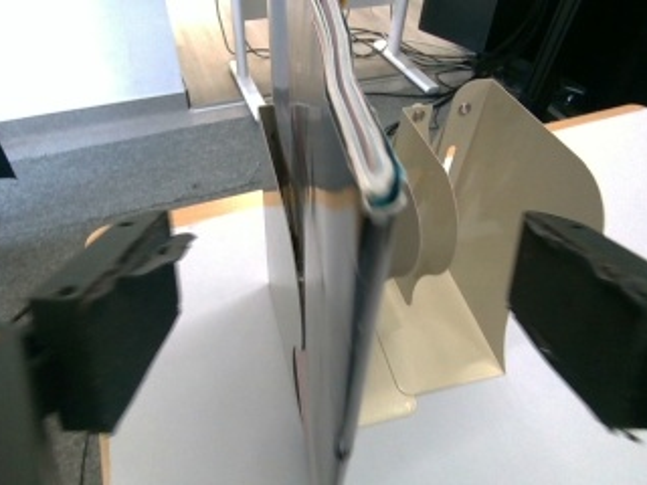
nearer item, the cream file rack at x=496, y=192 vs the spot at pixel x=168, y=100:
cream file rack at x=496, y=192
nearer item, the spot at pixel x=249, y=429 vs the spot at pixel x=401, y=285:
spot at pixel x=249, y=429
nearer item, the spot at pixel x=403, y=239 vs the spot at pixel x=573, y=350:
spot at pixel x=573, y=350
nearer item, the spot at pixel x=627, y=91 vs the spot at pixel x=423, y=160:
spot at pixel x=423, y=160
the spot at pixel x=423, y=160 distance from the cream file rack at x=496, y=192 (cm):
7.1
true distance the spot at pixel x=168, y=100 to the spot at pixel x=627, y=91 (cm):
168.7
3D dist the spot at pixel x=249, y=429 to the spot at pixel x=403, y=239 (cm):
16.9
